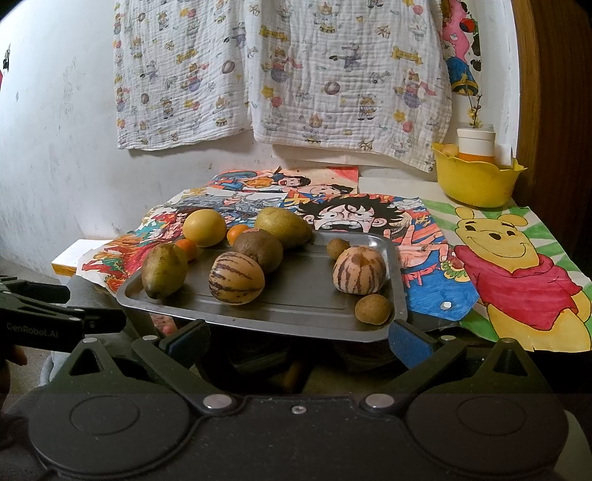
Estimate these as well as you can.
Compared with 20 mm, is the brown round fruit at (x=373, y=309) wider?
yes
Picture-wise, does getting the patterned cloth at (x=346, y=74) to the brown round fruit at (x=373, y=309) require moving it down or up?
down
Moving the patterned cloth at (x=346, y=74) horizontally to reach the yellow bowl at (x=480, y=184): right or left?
right
